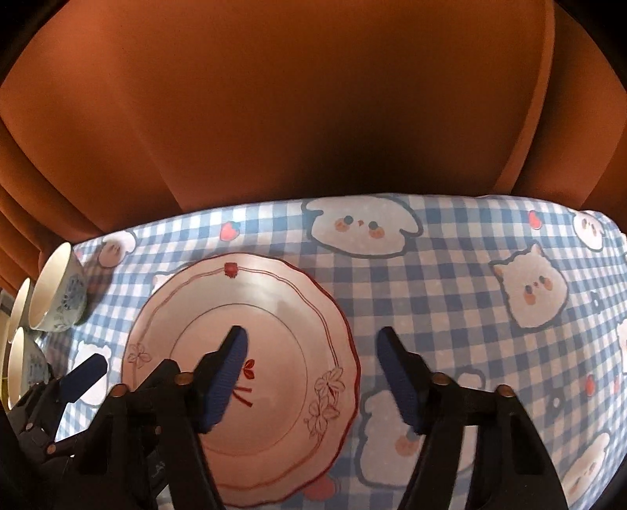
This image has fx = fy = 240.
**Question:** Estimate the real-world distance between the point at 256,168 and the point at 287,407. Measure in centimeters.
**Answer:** Roughly 20.7 cm in a straight line.

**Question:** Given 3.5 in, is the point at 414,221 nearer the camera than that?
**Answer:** no

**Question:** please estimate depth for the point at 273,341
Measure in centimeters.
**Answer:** Close to 15.7 cm.

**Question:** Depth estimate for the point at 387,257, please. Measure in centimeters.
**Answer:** The point at 387,257 sits about 19.1 cm away.

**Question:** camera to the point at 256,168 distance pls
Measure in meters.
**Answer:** Approximately 0.218 m.

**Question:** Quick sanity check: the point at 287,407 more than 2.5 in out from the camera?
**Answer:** yes

